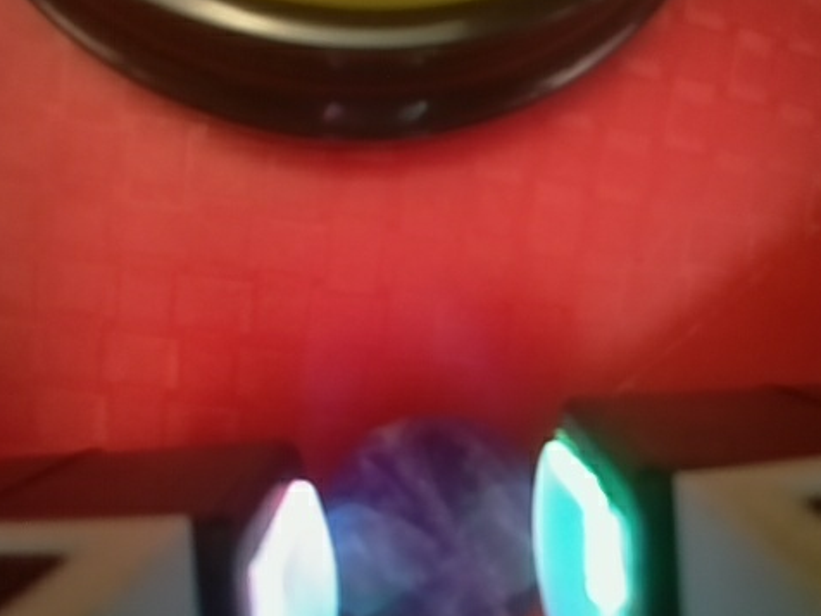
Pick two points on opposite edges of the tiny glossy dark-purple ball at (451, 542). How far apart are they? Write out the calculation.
Real size ≈ 2.0 cm
Edge pixels: (334, 544), (532, 542)
Size in pixels = √((532 − 334)² + (544 − 542)²) = 198 px
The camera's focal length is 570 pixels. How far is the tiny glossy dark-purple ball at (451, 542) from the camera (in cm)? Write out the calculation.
Depth = focal length × real size ÷ size in pixels = 570 × 2.0 ÷ 198 = 5.8 cm
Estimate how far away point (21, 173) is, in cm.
6.4
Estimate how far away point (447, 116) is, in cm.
6.4
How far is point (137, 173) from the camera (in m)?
0.07
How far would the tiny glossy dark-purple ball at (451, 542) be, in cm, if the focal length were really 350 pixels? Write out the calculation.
Depth = focal length × real size ÷ size in pixels = 350 × 2.0 ÷ 198 = 3.5 cm
